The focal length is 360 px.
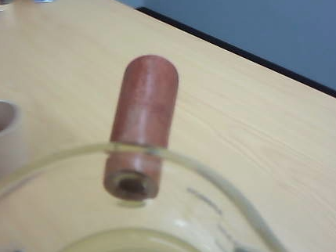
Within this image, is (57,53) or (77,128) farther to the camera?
(57,53)

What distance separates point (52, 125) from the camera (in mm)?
546

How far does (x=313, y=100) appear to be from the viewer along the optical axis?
1.980 ft

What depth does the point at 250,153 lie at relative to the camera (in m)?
0.502

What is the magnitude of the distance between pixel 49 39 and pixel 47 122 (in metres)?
0.291

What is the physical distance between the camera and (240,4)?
6.507 feet

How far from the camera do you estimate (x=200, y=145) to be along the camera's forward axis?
0.516 meters

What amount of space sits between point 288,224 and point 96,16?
0.670 m

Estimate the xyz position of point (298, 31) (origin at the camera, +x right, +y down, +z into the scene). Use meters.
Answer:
(0.650, -0.476, 1.783)

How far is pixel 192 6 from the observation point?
2.300 metres

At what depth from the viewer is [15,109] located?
429mm

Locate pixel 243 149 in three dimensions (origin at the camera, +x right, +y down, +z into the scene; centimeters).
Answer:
(10.7, 3.4, 50.8)

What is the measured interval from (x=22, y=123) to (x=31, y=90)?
0.302 feet

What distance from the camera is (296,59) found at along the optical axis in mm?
1866

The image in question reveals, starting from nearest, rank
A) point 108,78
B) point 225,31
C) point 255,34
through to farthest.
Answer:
point 108,78 < point 255,34 < point 225,31

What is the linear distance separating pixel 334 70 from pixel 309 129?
1.362 m

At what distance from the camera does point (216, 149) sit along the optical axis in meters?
0.507

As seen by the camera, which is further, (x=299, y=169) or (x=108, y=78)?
(x=108, y=78)

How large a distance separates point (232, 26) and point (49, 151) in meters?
1.810

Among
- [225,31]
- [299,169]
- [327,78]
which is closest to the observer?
[299,169]

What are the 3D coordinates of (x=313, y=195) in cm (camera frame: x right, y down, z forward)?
(18.0, 8.6, 44.8)

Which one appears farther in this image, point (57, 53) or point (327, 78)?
point (327, 78)

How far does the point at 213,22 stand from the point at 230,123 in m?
1.792
